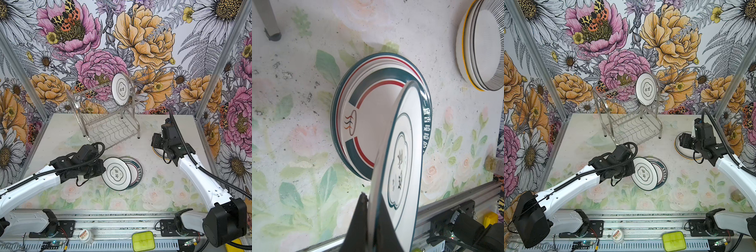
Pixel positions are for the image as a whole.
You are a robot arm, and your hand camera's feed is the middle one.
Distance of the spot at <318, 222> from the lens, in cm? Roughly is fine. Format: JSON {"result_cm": 23}
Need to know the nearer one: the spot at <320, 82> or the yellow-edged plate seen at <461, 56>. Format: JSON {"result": "spot at <320, 82>"}
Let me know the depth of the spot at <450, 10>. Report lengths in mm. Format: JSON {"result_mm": 329}
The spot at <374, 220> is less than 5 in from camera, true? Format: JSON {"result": true}
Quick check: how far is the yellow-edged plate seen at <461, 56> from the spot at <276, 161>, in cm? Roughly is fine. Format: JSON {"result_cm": 40}
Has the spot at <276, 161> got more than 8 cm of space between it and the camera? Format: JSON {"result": true}
